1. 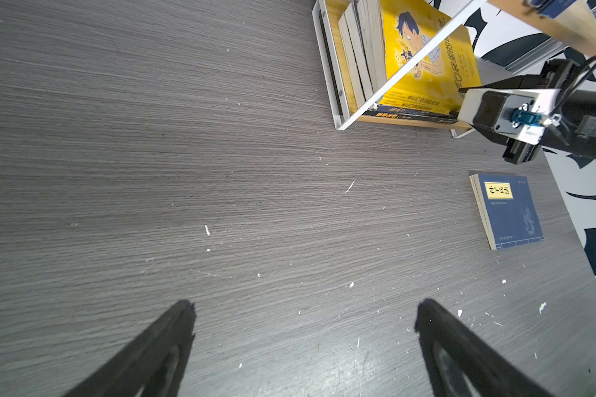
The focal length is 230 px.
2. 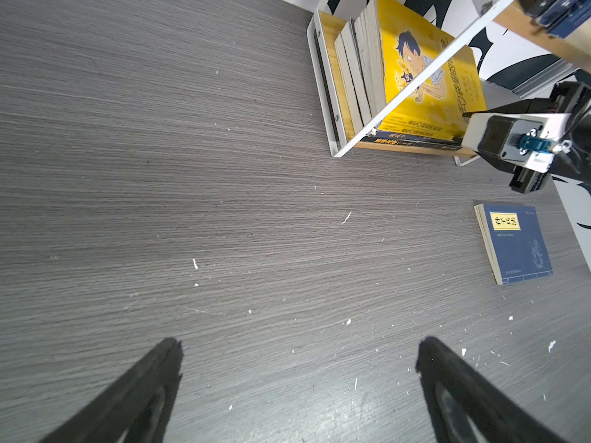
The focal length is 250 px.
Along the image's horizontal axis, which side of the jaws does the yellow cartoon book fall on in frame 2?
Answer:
right
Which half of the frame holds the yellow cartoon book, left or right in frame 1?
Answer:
right
